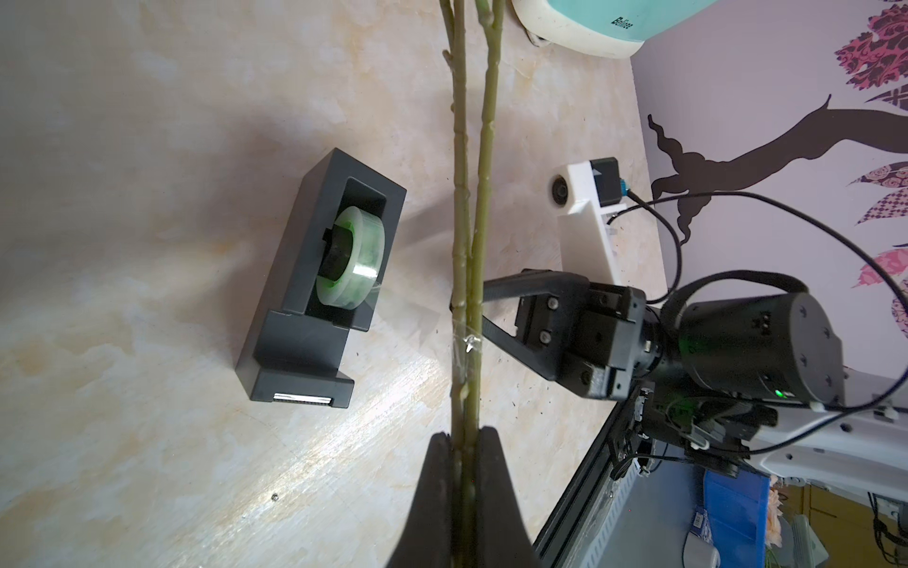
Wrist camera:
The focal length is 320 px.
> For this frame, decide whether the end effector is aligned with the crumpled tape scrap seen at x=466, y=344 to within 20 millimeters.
no
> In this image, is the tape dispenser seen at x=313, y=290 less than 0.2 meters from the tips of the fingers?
yes
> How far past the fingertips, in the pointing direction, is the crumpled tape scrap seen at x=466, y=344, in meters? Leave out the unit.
0.007
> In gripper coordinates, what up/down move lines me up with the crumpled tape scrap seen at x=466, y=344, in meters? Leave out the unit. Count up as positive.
0.033
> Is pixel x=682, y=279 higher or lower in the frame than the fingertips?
higher
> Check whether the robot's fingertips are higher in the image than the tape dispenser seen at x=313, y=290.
no
